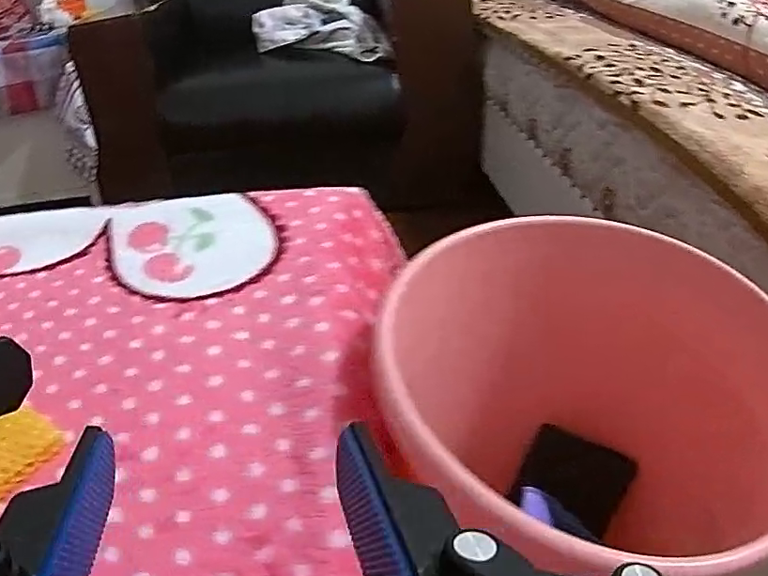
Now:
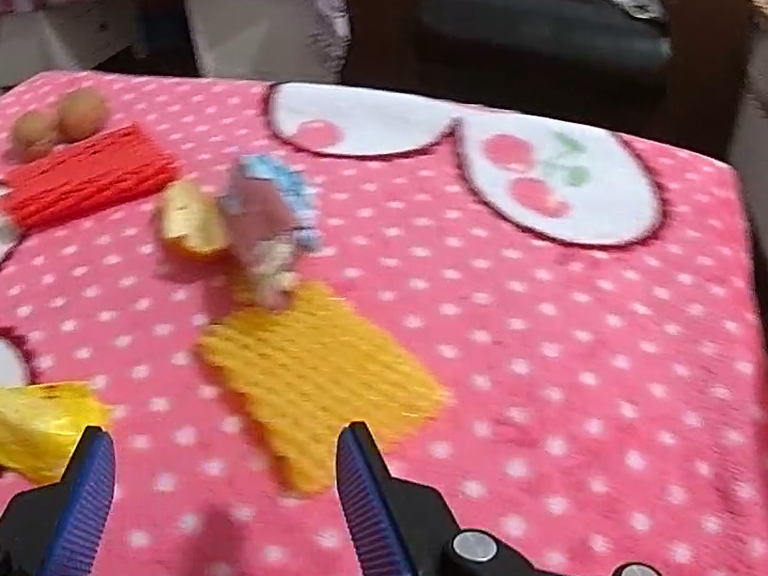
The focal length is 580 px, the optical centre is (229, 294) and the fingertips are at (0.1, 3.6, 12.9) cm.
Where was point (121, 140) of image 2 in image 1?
out of view
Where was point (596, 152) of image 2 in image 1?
[225, 216]
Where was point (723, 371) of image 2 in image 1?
[309, 365]
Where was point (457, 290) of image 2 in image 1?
[88, 358]
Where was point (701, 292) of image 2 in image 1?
[300, 307]
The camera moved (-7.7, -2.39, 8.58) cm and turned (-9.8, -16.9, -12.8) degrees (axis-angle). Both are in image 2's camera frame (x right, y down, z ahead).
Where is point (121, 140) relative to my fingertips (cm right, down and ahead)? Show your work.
Match in image 1: out of view, so can't triangulate
Depth by eye ≈ 32.2 cm
Right of the camera ≈ -6.2 cm
Down from the camera ≈ -8.9 cm
From the fingertips = (right, down, depth) − fingertips = (-6.2, -8.9, 32.2) − (0.1, 3.6, 12.9) = (-6.3, -12.5, 19.3) cm
Would closing now pinch that exact spot? no
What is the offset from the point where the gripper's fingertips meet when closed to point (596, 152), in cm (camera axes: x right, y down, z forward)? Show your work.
Match in image 1: (225, 216)
Lens distortion: too large to triangulate
Depth by eye ≈ 26.4 cm
Right of the camera ≈ 20.1 cm
Down from the camera ≈ -7.8 cm
From the fingertips = (right, down, depth) − fingertips = (20.1, -7.8, 26.4) − (0.1, 3.6, 12.9) = (20.0, -11.4, 13.5) cm
Would closing now pinch that exact spot? no
